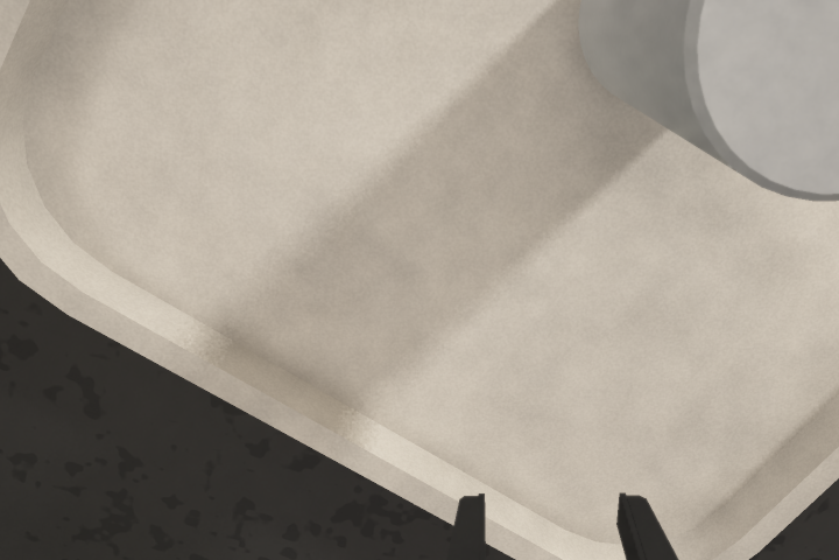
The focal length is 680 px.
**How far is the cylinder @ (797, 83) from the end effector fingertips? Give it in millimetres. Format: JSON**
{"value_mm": 61}

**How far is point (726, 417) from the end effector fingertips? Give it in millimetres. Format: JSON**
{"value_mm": 113}

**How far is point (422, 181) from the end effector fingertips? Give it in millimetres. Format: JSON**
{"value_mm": 92}

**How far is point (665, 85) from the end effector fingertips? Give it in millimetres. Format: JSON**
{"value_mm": 57}

